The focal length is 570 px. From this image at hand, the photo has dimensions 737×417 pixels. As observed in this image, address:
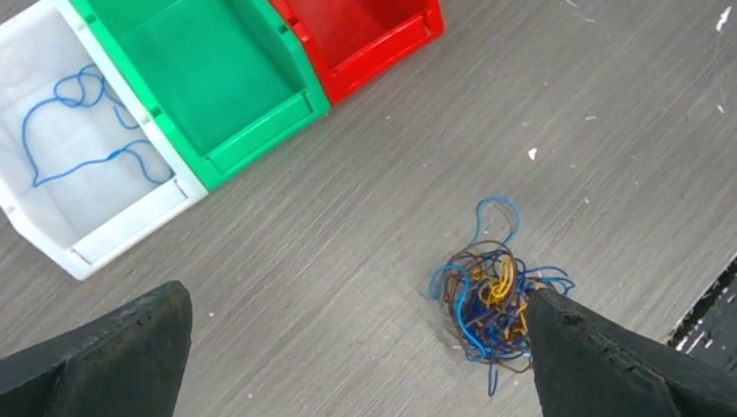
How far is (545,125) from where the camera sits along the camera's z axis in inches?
20.16

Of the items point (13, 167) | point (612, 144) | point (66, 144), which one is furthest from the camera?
point (612, 144)

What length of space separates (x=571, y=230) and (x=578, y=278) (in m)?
0.041

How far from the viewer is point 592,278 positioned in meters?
0.489

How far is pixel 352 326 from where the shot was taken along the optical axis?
0.470 m

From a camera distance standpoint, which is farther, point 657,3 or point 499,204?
point 657,3

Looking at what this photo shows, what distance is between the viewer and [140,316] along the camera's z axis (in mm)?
114

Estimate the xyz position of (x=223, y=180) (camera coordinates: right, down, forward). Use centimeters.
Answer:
(-11.6, -2.2, 45.3)

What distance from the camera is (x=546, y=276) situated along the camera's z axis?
0.486 meters

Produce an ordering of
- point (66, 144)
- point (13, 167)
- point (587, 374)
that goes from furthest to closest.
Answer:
point (66, 144) > point (13, 167) > point (587, 374)

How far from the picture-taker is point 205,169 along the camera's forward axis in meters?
0.441

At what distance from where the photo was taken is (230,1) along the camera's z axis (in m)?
0.494

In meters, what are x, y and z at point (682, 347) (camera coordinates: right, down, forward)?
(0.269, 0.120, 0.483)

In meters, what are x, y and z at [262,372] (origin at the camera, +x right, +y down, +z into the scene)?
(-0.086, 0.134, 0.459)

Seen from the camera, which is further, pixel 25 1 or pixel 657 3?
pixel 657 3

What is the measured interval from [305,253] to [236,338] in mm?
90

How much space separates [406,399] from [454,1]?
14.03 inches

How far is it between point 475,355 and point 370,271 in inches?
4.41

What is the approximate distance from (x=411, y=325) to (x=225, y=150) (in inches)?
8.15

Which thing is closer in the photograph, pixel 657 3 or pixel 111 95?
pixel 111 95

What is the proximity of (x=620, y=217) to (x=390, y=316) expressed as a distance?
0.221m

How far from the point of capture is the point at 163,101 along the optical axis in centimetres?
49.0

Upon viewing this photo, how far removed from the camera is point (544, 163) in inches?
19.90
